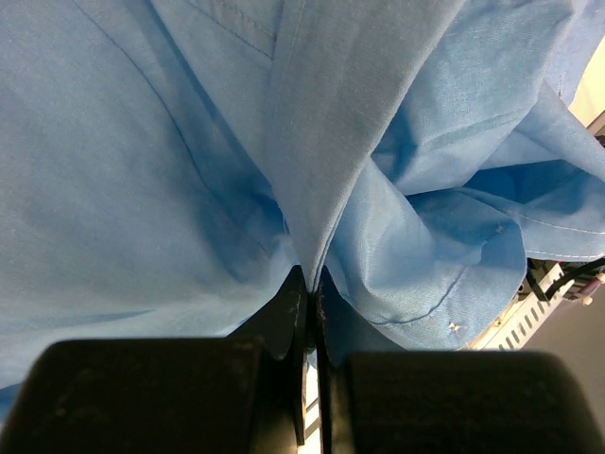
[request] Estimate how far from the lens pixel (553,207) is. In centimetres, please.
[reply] roughly 18.5 centimetres
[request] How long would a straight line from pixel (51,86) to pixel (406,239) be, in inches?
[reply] roughly 6.3 inches
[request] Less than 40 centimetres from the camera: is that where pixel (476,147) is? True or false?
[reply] true
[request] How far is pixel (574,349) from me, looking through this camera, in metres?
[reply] roughly 0.412 metres
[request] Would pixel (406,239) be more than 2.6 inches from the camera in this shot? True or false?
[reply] true
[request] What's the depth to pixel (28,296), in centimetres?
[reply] roughly 15.6 centimetres
